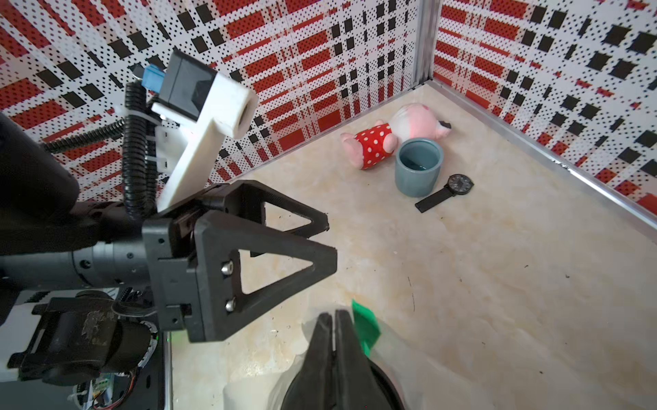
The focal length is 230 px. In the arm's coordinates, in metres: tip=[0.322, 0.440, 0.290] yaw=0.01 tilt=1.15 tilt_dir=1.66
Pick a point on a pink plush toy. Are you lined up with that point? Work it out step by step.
Pink plush toy: pixel (375, 142)
Spot straight below the gripper: (362, 379)
Offset right in the picture ≈ 0.052 m
Offset up in the picture ≈ 0.335 m
Picture right, in the arm's axes = (cos(yaw), sin(yaw)) = (cos(0.01), sin(0.01)) = (1.000, 0.010)
Picture up, in the arm's axes = (-sin(yaw), cos(yaw)) = (-0.010, 1.000)
Move = offset right · picture right + offset up · picture up = 0.052 · (1.000, 0.010) + 0.335 · (-0.010, 1.000) = (0.049, 0.336) m
New position = tip + move = (0.322, 0.440) + (0.049, 0.336) = (0.371, 0.776) m
Distance to move = √(0.049² + 0.336²) = 0.340 m
Lined up (within 0.02 m)? 0.340 ≥ 0.02, so no
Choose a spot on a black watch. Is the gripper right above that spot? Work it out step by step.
Black watch: pixel (459, 184)
Spot straight below the gripper: (362, 379)
Offset right in the picture ≈ 0.199 m
Offset up in the picture ≈ 0.270 m
Picture right, in the arm's axes = (cos(yaw), sin(yaw)) = (cos(0.01), sin(0.01)) = (1.000, 0.010)
Picture up, in the arm's axes = (-sin(yaw), cos(yaw)) = (-0.010, 1.000)
Move = offset right · picture right + offset up · picture up = 0.199 · (1.000, 0.010) + 0.270 · (-0.010, 1.000) = (0.196, 0.272) m
New position = tip + move = (0.322, 0.440) + (0.196, 0.272) = (0.518, 0.712) m
Distance to move = √(0.196² + 0.272²) = 0.335 m
Lined up (within 0.02 m)? 0.335 ≥ 0.02, so no
